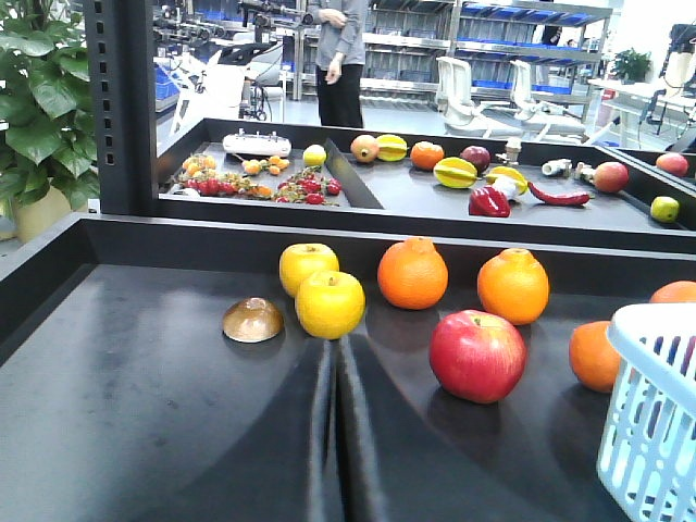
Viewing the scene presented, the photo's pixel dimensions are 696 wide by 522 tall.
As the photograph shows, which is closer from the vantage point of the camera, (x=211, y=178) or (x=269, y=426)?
(x=269, y=426)

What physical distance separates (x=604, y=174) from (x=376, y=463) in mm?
1472

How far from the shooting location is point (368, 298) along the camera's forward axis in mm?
763

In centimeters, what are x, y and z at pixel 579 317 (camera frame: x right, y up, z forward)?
(34.6, -10.8, 77.4)

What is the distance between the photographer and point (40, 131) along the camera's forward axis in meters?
1.955

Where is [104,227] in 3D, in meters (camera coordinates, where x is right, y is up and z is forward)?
(-0.326, 0.019, 0.760)

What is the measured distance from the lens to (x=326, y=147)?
150.0cm

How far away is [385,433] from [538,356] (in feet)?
2.104

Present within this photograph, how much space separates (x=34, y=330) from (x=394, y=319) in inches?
16.81

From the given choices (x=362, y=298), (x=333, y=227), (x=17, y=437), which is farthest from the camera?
(x=333, y=227)

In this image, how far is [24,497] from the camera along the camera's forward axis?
399mm

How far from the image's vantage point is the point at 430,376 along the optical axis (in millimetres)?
601

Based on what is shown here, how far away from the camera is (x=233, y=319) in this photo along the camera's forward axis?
64.2 centimetres

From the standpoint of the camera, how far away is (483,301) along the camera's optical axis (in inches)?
28.84

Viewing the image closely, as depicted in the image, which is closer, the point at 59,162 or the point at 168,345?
the point at 168,345

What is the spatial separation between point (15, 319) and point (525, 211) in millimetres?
997

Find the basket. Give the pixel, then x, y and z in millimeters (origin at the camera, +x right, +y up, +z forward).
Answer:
[653,413], at (231, -126, 397)

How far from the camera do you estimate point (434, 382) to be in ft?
1.938
